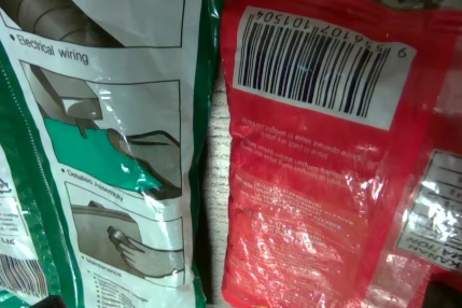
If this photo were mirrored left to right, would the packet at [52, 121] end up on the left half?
No
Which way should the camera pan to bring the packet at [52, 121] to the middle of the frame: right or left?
Left
